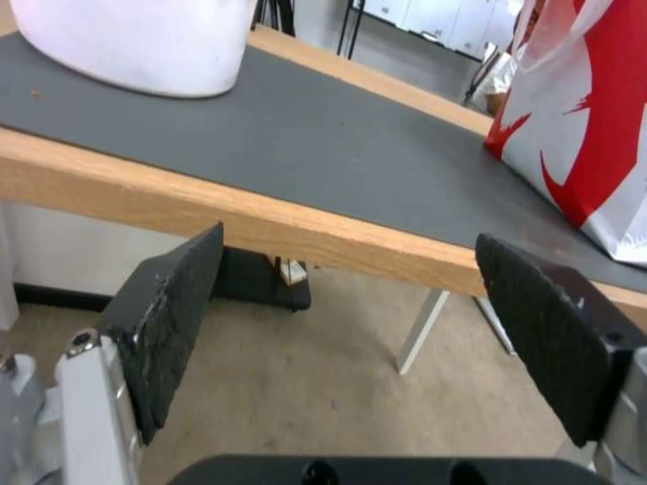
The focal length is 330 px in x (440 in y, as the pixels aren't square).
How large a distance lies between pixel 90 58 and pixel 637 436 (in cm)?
35.7

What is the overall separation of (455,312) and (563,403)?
1742mm

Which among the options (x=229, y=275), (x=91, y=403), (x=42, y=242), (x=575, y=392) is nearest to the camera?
(x=91, y=403)

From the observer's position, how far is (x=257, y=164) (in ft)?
0.922

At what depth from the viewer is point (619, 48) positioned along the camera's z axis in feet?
1.167

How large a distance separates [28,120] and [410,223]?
0.295 m

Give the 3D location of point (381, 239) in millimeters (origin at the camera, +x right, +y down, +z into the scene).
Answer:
(50, -3, 275)

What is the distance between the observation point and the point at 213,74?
0.316 meters

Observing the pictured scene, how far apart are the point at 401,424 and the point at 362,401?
144 millimetres

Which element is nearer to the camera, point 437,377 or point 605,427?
point 605,427

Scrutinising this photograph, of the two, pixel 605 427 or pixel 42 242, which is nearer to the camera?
pixel 605 427

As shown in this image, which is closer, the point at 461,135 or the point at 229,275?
the point at 461,135

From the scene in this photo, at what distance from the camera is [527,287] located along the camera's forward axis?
0.101 metres

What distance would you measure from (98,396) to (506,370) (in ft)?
5.760

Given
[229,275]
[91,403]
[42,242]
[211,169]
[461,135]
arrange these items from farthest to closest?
[229,275] > [42,242] > [461,135] > [211,169] > [91,403]

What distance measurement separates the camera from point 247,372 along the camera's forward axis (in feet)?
3.511

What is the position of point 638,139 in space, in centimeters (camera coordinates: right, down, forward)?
(34.5, -8.5, 35.3)

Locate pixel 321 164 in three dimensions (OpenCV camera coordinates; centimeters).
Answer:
(-0.1, -5.8, 32.2)

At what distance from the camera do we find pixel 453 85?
329.8cm

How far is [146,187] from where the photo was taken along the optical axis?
0.729ft

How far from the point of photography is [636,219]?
14.68 inches

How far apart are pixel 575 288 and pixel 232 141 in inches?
10.52

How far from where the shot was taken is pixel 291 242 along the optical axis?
0.843 feet
